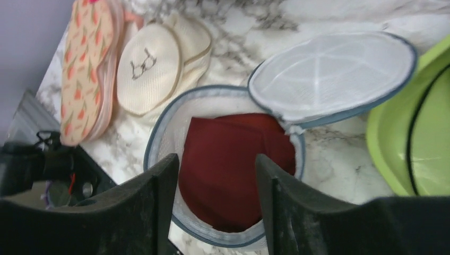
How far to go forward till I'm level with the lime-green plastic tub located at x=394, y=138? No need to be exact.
3 inches
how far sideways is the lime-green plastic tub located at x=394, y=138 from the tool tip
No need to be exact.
8 inches to the right
